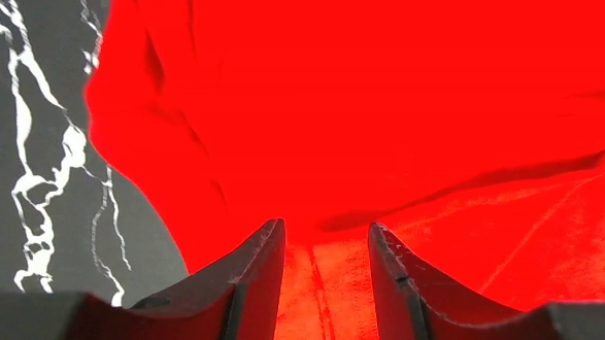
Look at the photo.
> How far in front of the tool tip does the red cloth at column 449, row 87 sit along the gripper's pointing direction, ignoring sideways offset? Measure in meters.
~0.056 m
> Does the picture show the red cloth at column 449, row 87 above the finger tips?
yes
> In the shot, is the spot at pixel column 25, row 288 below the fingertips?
yes
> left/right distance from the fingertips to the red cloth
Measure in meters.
0.051 m right
